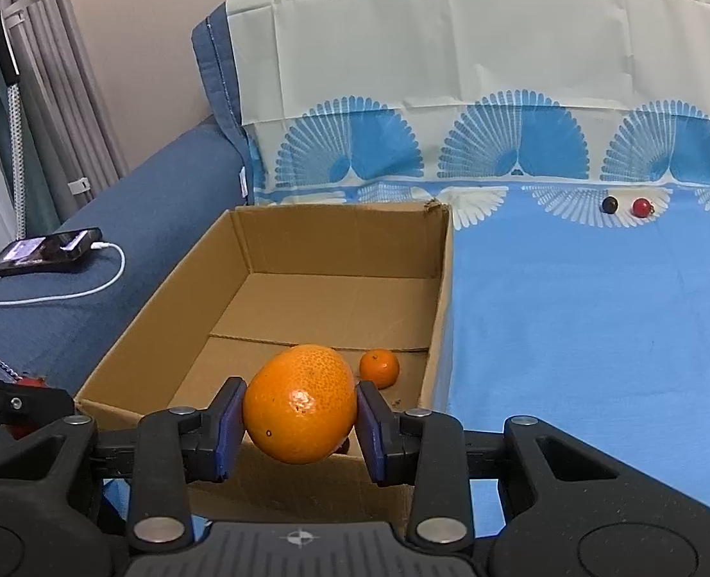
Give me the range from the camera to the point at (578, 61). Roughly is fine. I'd say 69 cm.
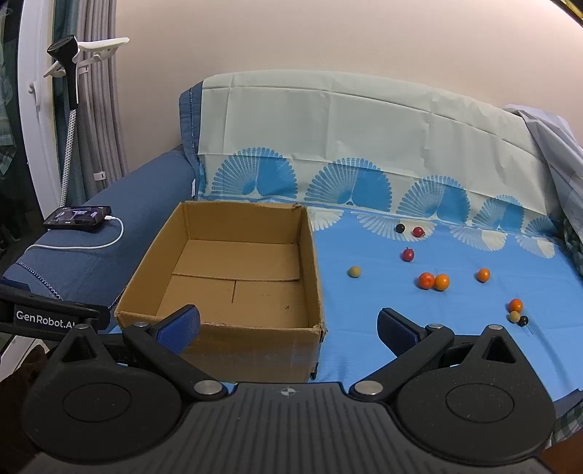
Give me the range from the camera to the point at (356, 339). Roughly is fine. I'd say 45 cm.
